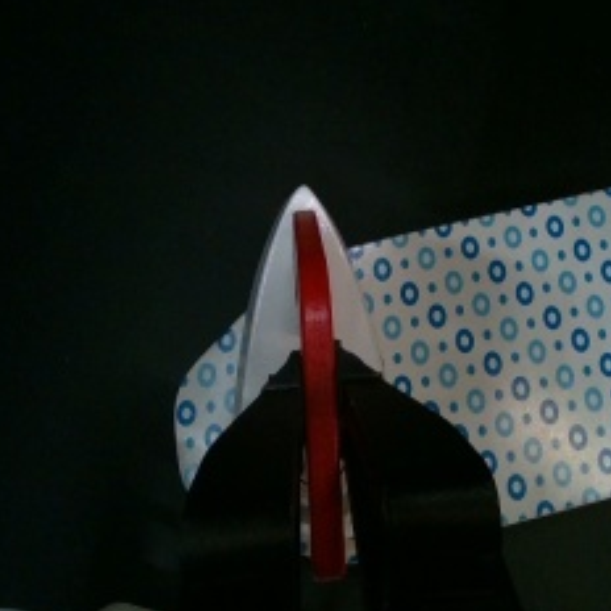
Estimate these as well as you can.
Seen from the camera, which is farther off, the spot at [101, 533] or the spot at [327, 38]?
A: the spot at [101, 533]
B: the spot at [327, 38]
B
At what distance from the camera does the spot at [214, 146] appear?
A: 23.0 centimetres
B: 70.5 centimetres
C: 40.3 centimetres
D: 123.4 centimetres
A
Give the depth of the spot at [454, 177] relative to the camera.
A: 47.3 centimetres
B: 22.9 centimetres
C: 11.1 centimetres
B
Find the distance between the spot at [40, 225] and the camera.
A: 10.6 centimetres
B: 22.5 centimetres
B
